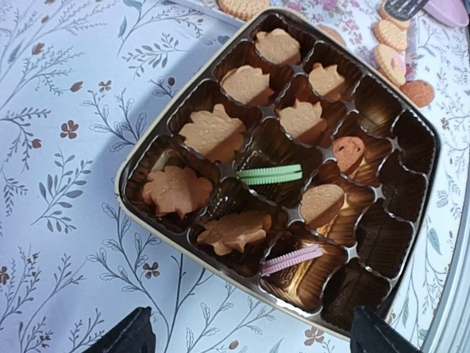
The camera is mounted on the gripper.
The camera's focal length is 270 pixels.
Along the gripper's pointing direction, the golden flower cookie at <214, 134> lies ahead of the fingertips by 0.095 m.
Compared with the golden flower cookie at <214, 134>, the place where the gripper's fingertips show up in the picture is lower.
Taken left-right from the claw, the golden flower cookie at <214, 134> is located 0.023 m to the left.
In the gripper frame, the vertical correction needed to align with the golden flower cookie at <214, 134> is 0.047 m up.
